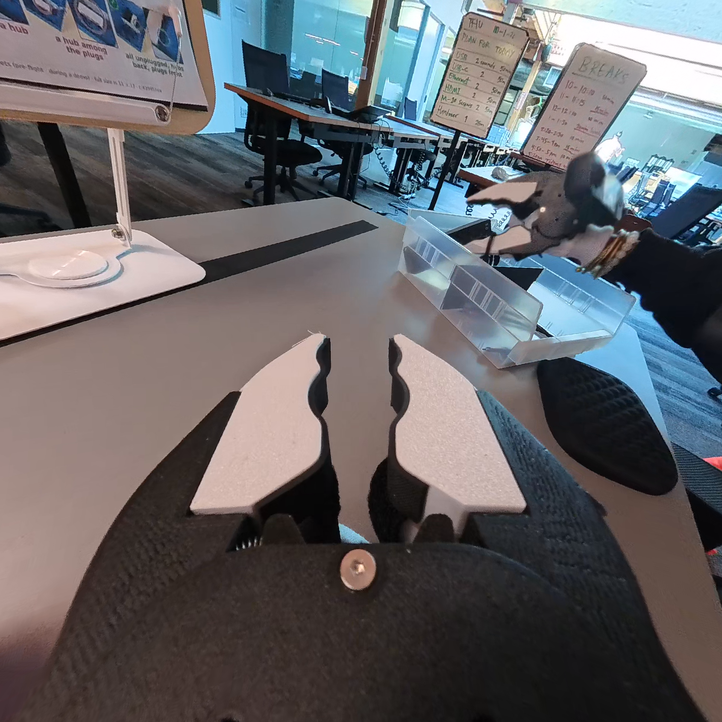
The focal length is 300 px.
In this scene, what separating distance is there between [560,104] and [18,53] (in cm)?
148.0

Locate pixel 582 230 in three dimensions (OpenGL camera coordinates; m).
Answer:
(0.276, 0.163, -0.378)

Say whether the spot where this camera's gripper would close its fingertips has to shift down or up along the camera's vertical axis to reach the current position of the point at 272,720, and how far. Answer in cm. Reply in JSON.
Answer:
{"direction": "down", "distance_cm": 5.3}

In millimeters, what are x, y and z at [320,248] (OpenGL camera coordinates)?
(-71, 200, -539)

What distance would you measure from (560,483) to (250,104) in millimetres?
2892

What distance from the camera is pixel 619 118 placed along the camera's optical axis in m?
4.55

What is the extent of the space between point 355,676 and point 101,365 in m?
0.31

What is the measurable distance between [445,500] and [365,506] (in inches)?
6.81

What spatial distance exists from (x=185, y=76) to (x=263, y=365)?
29.5 centimetres

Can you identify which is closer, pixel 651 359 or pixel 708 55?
pixel 651 359

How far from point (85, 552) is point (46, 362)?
0.543ft

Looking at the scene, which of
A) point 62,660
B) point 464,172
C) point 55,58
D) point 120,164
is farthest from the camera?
point 464,172

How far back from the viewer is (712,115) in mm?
4206

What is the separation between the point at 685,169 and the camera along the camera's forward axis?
4.53 meters

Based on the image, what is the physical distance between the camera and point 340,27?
4343 millimetres

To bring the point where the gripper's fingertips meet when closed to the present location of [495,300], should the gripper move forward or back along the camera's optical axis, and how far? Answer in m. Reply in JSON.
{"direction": "forward", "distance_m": 0.226}

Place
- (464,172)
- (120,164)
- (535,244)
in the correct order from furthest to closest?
(464,172) > (535,244) > (120,164)

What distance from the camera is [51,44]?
0.736ft

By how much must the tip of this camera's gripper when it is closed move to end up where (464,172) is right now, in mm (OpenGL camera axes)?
(539, 975, -1435)

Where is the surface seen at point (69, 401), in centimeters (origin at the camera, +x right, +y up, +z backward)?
(-21.6, -3.0, -22.4)

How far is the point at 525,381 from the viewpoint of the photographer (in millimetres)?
384

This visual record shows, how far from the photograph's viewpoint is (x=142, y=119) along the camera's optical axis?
274 millimetres

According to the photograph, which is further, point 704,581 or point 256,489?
point 704,581

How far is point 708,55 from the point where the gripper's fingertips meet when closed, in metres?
7.00

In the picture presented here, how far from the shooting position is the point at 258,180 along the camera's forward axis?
310.6cm

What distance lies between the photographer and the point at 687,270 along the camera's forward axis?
14.57 inches
